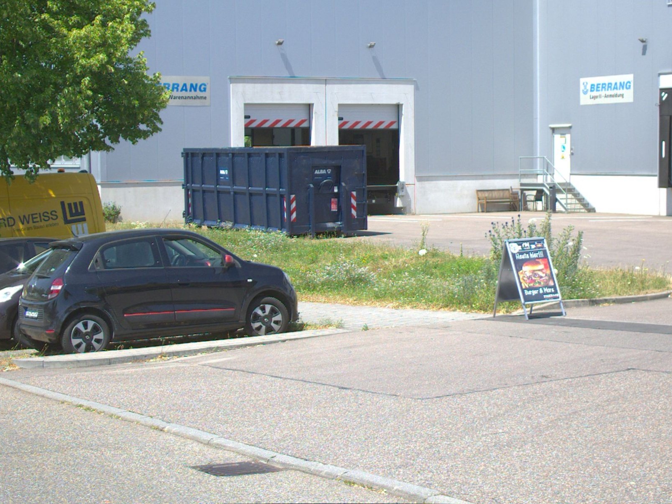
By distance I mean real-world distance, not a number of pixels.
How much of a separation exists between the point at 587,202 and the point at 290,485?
4696cm

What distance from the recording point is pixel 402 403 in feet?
40.6

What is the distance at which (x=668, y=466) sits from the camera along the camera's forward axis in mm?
8765

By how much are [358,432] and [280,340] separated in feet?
22.9

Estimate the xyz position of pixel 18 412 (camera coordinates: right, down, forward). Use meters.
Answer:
(-2.89, 1.45, 13.08)

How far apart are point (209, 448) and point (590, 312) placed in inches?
390

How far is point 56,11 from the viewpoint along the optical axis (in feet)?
88.7

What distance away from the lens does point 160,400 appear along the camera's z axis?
44.5 feet

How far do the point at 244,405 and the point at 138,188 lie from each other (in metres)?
36.6

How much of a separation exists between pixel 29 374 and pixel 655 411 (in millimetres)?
7925

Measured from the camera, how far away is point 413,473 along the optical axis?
9174 mm

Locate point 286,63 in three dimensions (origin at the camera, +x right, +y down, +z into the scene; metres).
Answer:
(-1.77, -6.65, 51.12)

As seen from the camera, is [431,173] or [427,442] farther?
[431,173]

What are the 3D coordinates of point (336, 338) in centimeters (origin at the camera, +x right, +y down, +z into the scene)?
(1, 107, 1793)

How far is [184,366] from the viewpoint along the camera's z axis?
1632 centimetres

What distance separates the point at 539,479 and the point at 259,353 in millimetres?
8670

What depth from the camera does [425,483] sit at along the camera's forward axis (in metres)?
8.78

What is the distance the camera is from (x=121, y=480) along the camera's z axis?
370 inches

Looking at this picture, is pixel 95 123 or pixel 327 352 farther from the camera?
pixel 95 123

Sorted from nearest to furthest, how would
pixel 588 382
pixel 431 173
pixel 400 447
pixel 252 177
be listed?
pixel 400 447 → pixel 588 382 → pixel 252 177 → pixel 431 173

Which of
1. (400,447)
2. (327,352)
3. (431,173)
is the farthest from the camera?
(431,173)

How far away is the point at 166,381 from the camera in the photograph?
15.0m

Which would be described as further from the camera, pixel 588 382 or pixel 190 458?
pixel 588 382
